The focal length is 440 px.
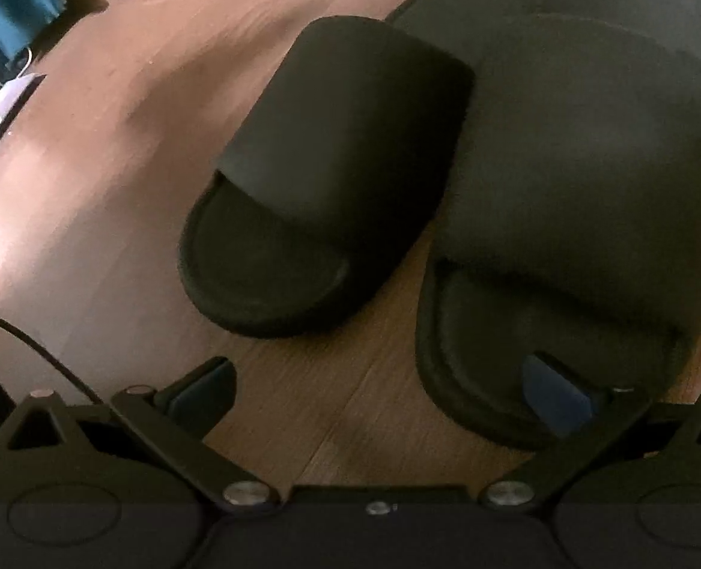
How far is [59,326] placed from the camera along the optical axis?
0.285 metres

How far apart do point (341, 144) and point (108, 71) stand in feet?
1.478

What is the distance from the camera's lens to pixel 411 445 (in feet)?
0.562

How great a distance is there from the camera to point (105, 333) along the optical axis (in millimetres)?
262

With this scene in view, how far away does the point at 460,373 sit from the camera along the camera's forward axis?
6.18 inches

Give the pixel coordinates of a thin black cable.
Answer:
(21, 334)

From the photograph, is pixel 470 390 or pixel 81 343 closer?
pixel 470 390

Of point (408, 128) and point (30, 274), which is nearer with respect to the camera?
point (408, 128)

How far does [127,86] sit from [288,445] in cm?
40.8

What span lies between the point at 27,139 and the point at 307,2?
0.440 metres

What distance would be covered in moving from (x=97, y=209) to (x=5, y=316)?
14.8cm

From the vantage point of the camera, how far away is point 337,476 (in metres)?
0.176

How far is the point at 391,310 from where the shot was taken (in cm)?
19.7

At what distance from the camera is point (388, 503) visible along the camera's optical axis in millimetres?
56

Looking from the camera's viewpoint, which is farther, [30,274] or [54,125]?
[54,125]

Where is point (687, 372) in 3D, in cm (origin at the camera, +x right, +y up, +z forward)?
(13.3, -3.8, 13.9)

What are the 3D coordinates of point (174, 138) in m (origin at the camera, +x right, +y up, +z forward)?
(-0.139, 0.111, 0.318)

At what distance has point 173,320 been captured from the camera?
0.243 meters
